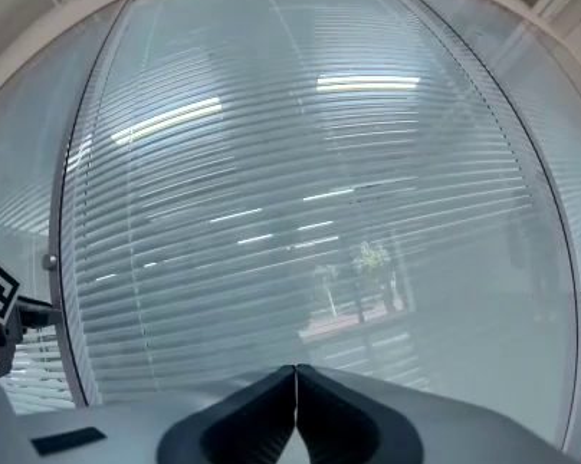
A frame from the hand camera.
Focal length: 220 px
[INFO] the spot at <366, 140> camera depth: 14in
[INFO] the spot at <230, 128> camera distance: 14in
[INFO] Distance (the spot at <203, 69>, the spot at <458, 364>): 29in
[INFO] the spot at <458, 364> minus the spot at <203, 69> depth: -5in
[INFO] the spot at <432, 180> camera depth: 13in
